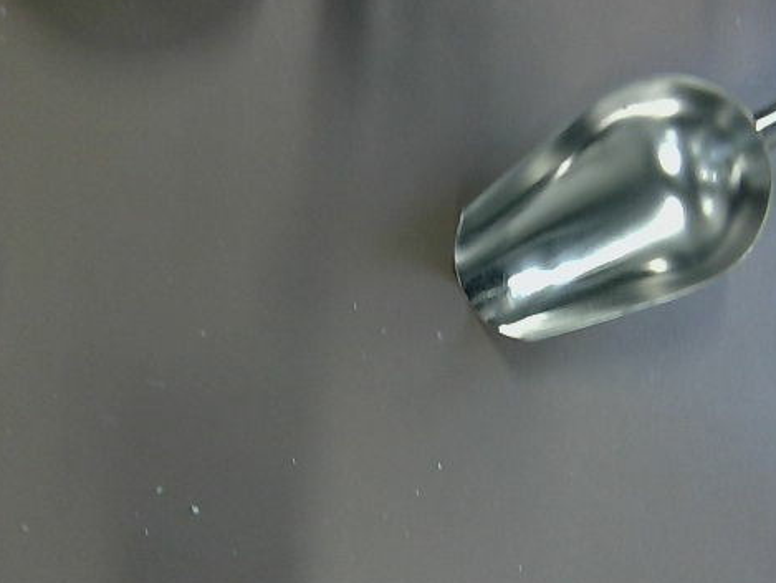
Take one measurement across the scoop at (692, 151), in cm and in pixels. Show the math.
Real size ≈ 8.9 cm
Edges: (639, 81), (755, 236)
Size in pixels = √((755 − 639)² + (236 − 81)²) = 194 px
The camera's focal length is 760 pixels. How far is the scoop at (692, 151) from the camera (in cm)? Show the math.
Depth = focal length × real size / size in pixels = 760 × 8.9 / 194 = 34.9 cm
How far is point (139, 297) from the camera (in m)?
0.372
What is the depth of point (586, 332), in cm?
38.0
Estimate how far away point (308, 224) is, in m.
0.379
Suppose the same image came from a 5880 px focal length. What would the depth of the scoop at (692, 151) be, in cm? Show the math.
Depth = focal length × real size / size in pixels = 5880 × 8.9 / 194 = 269.8 cm
